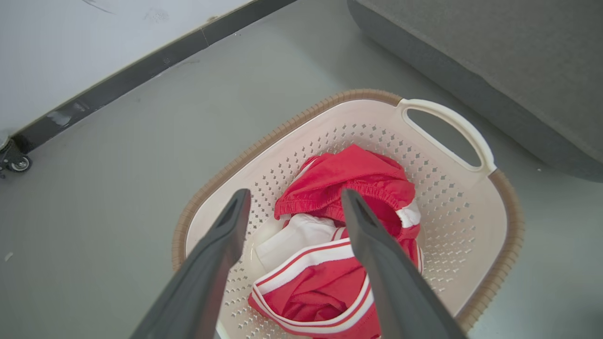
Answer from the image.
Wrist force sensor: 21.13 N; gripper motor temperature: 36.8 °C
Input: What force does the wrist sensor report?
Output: 21.13 N
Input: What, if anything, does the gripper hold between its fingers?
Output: Nothing visible
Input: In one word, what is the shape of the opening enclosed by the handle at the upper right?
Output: Oval
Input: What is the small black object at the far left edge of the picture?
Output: A caster wheel
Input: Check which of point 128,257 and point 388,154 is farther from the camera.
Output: point 128,257
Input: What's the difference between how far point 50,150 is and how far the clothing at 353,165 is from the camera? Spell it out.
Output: eighteen centimetres
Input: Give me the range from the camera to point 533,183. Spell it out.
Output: thirty-nine centimetres
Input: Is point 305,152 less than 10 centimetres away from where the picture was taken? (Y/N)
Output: N
